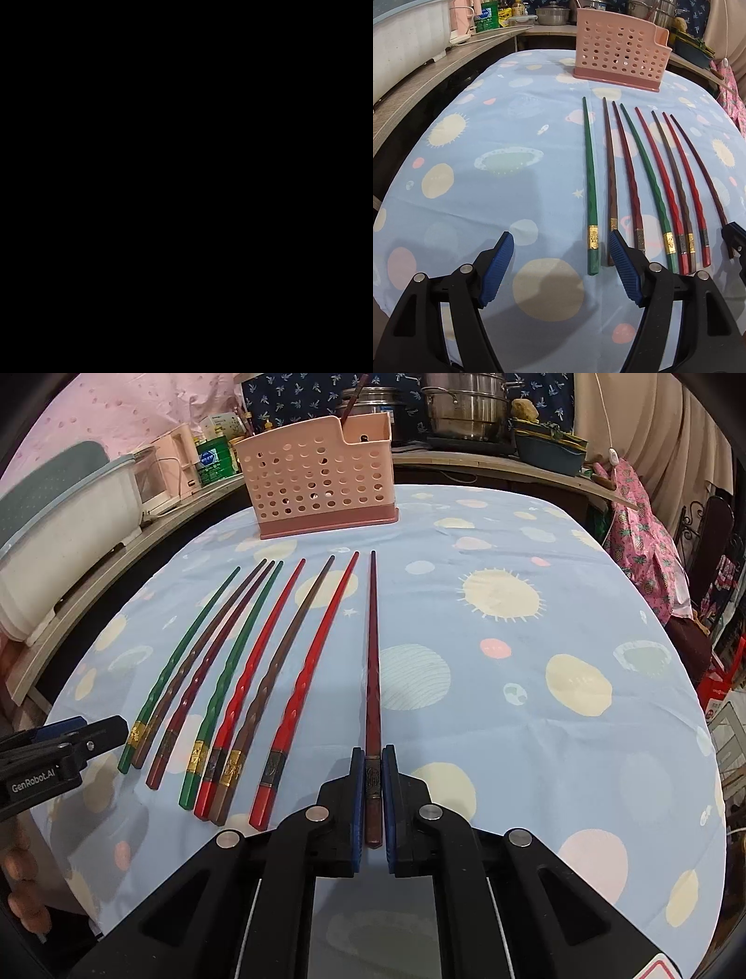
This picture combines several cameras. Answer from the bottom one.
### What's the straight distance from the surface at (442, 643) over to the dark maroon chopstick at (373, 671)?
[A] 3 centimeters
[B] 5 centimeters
[B]

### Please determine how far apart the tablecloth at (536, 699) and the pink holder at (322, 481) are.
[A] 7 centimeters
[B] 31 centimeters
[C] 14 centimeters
[B]

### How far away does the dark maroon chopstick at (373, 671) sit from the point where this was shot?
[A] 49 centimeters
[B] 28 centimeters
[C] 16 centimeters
[C]

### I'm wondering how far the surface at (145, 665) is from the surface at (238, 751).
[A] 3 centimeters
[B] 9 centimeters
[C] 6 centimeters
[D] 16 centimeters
[D]

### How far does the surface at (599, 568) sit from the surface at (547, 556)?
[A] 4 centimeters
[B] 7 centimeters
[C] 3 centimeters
[B]

